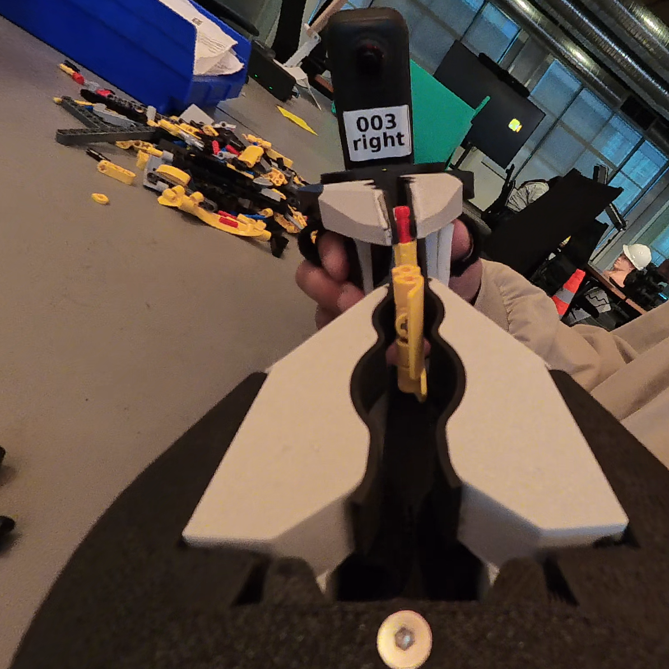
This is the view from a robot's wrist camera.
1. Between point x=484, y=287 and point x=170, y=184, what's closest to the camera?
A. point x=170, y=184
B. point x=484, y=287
B. point x=484, y=287
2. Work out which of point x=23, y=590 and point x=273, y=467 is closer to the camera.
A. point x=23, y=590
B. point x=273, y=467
B. point x=273, y=467
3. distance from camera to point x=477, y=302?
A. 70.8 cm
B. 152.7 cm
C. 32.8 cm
C. 32.8 cm
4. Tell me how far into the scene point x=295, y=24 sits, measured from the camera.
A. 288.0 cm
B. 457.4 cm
A. 288.0 cm
